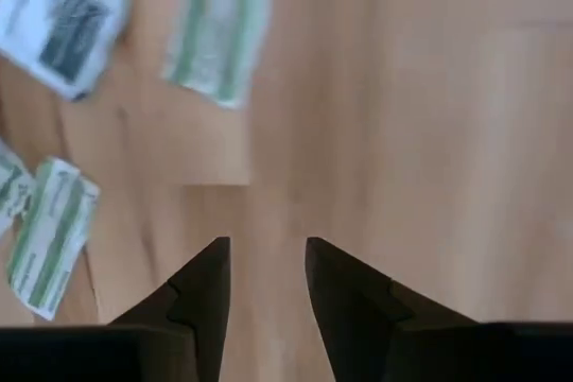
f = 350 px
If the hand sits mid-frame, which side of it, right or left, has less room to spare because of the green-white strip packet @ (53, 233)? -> left
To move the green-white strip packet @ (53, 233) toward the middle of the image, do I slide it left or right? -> right
